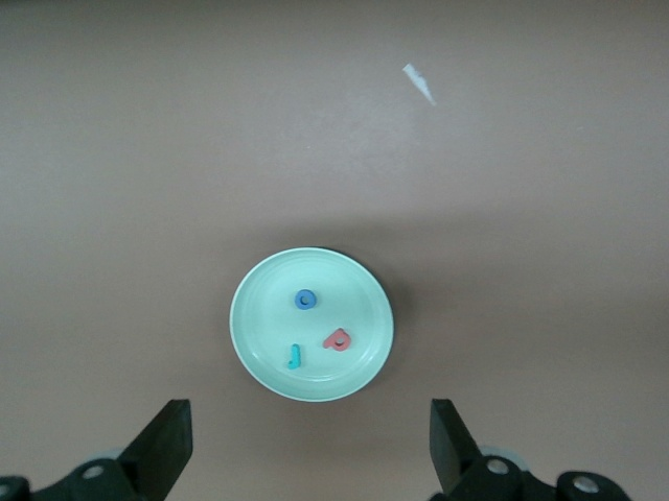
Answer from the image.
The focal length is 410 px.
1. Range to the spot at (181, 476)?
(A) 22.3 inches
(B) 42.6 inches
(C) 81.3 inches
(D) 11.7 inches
A
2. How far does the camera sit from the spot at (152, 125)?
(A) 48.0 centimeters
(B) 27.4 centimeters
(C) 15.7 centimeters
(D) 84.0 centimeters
A
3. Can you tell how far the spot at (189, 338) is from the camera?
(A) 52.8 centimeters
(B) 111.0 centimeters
A
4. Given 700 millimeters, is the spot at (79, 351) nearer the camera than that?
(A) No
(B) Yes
B
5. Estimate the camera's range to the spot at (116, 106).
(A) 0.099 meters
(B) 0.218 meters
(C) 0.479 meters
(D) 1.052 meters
C
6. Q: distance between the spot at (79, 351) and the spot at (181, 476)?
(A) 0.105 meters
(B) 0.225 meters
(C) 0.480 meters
B
